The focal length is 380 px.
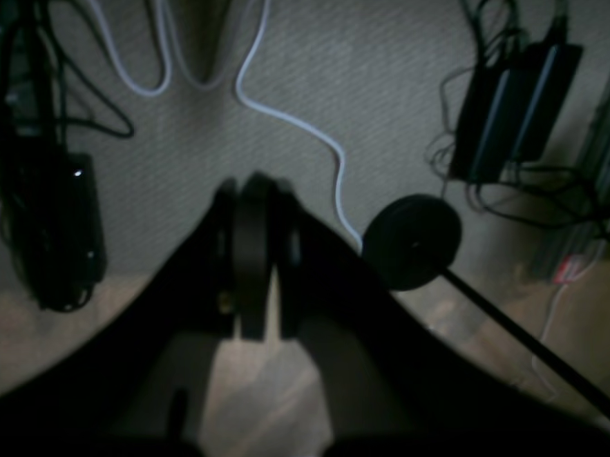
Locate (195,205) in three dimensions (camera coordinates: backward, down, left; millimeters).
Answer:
(-381, -24, 114)

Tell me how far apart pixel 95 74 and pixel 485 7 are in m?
0.368

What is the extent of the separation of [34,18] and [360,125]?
0.979ft

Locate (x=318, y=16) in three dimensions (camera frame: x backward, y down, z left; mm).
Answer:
(-340, -188, -10)

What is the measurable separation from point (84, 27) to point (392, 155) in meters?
0.314

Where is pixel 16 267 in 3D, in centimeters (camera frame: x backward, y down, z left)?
(-34.4, 3.8, 28.3)

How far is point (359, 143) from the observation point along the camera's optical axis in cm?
40.8

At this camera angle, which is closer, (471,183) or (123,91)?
(123,91)

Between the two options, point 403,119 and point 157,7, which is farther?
point 403,119

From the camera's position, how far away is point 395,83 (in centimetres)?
39.0

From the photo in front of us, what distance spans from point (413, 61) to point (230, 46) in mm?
180

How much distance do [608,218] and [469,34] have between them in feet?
1.252

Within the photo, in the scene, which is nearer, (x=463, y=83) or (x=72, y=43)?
(x=72, y=43)

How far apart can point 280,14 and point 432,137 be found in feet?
0.686

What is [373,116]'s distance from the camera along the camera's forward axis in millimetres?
399

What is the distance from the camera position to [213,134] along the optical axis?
357mm

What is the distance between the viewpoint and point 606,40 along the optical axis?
44.6 centimetres

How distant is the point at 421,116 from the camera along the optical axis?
41.6 cm

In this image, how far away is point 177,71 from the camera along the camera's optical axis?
32.4cm

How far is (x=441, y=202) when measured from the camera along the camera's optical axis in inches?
18.86

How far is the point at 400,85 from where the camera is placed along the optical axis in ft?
1.291
